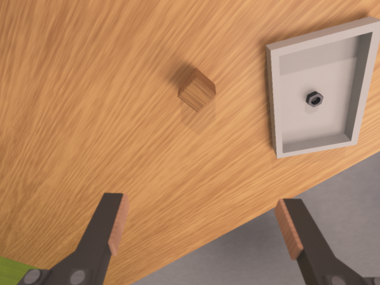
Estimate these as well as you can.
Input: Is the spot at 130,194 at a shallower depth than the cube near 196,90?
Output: No.
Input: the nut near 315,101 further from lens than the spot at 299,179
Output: No.
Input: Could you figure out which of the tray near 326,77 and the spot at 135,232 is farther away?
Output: The spot at 135,232.
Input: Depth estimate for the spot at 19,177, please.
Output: 31.6cm.
